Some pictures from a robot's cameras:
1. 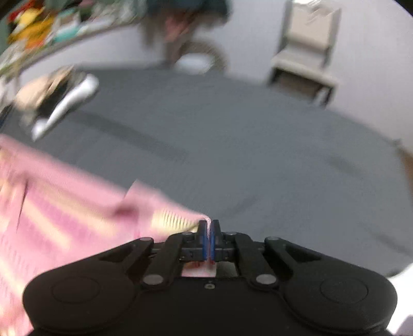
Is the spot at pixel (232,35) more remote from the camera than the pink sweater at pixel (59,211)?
Yes

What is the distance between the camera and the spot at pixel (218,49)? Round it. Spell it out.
Fifty-five inches

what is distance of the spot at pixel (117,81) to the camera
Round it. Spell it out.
Seventeen inches

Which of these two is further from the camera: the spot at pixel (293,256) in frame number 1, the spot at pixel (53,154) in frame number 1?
The spot at pixel (53,154) in frame number 1

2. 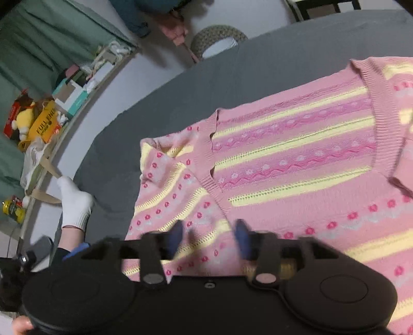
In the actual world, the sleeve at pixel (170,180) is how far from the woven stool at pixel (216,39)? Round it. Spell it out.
Fifty-seven inches

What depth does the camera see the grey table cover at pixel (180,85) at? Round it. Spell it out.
Sixteen inches

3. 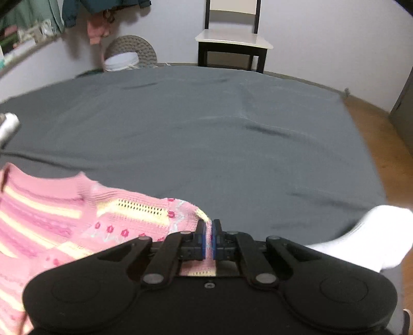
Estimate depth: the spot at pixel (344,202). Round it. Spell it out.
Eight inches

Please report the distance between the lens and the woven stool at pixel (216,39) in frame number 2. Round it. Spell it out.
Forty-seven inches

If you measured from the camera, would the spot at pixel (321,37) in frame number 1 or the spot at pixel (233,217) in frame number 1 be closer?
The spot at pixel (233,217) in frame number 1

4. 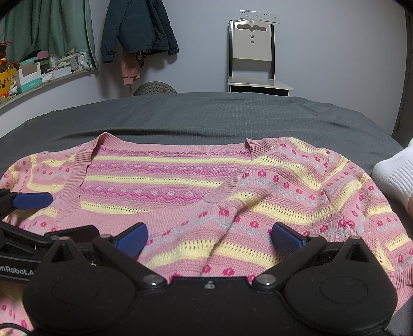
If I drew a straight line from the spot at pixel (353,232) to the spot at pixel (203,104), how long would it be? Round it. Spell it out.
Fifteen inches

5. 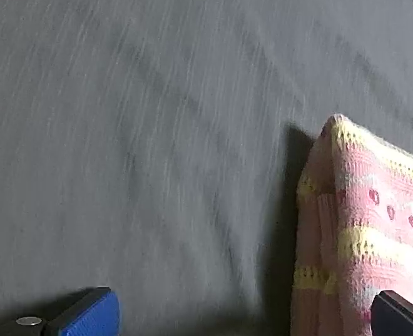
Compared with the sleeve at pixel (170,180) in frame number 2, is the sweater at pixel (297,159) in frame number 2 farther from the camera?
No

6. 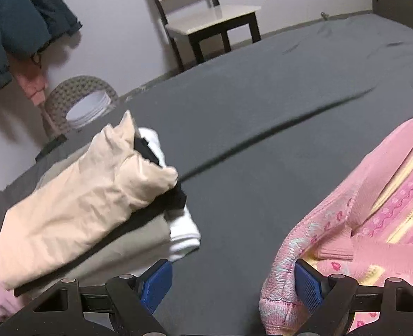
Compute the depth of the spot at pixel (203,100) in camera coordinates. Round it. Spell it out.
Seventeen inches

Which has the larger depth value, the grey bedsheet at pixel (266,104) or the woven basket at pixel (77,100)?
The woven basket

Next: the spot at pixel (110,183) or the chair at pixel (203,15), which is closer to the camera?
The spot at pixel (110,183)

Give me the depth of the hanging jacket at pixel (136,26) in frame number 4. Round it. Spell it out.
Thirty-seven inches

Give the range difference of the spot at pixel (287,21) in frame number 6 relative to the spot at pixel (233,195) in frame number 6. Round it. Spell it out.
Fifty-eight inches

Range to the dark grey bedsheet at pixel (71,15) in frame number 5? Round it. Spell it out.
Seven inches

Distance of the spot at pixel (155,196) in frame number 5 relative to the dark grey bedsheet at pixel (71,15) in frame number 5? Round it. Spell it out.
Three inches

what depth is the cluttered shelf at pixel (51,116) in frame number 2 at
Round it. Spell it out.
Thirty-two inches

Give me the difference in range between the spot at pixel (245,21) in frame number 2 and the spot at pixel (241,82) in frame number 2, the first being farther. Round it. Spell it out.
Thirty-one inches

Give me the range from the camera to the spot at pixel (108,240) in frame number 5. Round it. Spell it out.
Six inches

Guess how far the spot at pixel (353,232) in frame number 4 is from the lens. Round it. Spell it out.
Four inches

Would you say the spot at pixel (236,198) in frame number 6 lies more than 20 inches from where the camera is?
No

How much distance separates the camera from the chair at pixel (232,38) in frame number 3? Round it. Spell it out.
Thirty-five inches

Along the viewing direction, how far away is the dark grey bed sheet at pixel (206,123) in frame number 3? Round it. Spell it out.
Eleven inches

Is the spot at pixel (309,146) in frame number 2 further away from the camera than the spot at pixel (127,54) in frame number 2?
No

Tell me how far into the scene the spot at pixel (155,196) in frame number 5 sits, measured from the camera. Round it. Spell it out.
Seven inches

